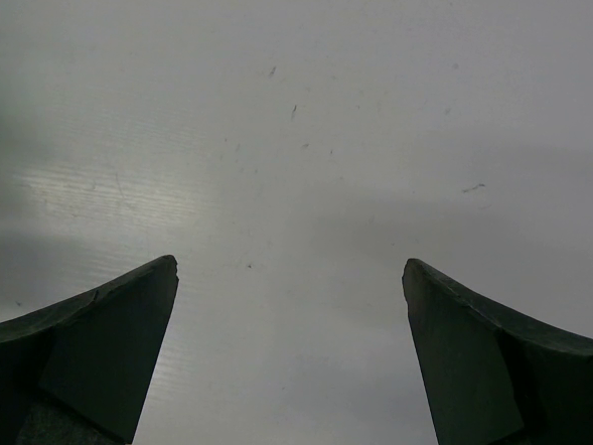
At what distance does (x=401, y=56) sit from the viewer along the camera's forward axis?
12.28 inches

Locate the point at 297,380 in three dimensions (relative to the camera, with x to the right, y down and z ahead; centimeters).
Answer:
(0.1, 11.0, 27.9)

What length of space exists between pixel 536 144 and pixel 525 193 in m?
0.042

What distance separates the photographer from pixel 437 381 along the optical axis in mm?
112

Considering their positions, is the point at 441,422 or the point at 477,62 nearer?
the point at 441,422

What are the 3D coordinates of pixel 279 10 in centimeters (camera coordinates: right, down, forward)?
(-1.4, -17.0, 31.4)

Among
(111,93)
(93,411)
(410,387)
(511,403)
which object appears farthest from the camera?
(111,93)

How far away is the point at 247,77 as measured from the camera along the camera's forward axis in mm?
306

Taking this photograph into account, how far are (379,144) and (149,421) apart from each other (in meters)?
0.257

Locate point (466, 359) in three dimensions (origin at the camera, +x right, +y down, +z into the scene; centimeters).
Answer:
(4.0, 3.2, 9.2)

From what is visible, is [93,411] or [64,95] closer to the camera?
[93,411]

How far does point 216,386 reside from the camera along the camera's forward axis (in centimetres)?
27.6

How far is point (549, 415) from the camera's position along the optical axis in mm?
61

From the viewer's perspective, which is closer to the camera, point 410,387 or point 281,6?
point 410,387

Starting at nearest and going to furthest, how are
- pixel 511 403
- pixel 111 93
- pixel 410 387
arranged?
pixel 511 403 < pixel 410 387 < pixel 111 93

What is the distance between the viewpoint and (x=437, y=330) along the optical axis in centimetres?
11.2

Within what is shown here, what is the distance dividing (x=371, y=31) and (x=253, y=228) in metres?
0.183

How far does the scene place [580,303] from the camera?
29.2 cm

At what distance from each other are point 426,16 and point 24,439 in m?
0.356

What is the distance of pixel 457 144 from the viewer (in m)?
0.304

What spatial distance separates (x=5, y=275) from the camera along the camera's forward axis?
28.1 centimetres

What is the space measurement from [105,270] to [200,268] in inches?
2.67

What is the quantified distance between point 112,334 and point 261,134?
221mm
